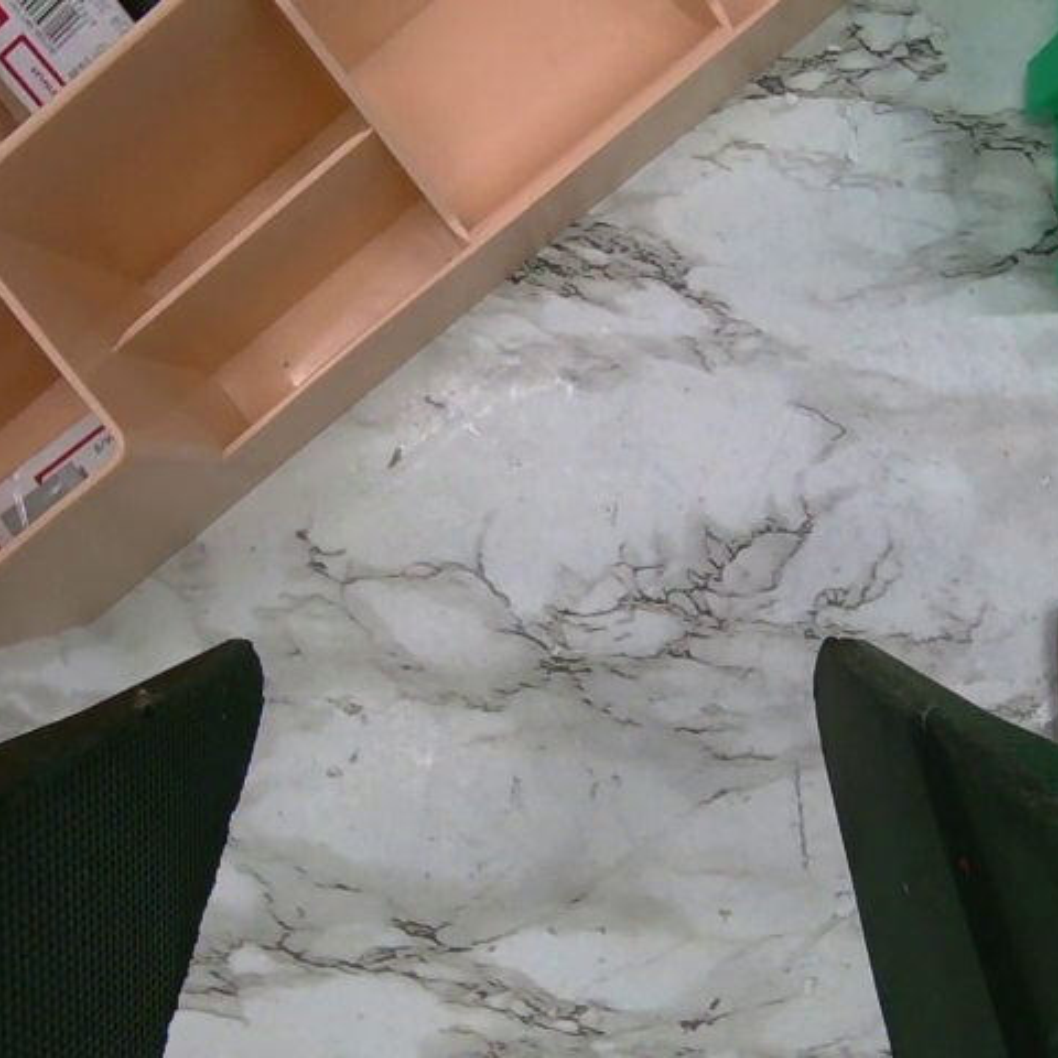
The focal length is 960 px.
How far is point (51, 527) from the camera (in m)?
0.197
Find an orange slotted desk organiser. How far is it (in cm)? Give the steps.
Location: (111, 252)
Edge pixels: (99, 60), (370, 388)
Span in pixels = √((370 - 99)² + (388 - 60)²) = 425 px
Physical span ≈ 9.9 cm
Distance = focal length × physical span / span in pixels = 960 × 9.9 / 425 = 22.4 cm
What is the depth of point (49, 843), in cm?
8.9
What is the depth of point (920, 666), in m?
0.273
